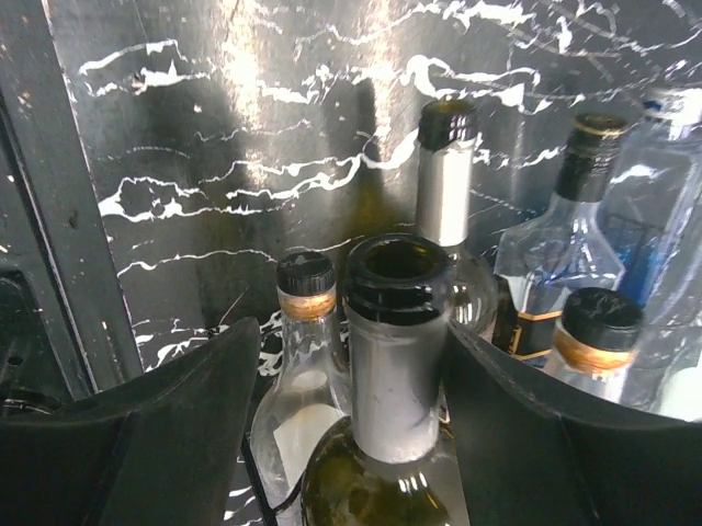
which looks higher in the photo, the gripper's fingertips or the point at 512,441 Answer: The gripper's fingertips
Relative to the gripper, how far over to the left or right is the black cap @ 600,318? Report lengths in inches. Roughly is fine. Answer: 4 to the right
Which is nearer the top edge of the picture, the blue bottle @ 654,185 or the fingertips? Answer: The blue bottle @ 654,185
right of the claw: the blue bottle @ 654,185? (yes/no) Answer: Yes
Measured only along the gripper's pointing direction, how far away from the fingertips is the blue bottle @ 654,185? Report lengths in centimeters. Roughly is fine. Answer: 14
